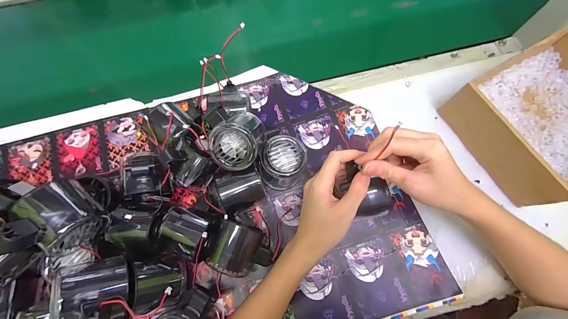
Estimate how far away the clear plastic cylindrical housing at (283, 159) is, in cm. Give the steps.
Edges: (282, 134), (282, 190)
True size ≈ 7.3 cm
Apparent size = 190 − 134 = 56 px
Focal length ≈ 250 px
Depth = focal length × true size ÷ apparent size = 250 × 7.3 ÷ 56 = 32.6 cm
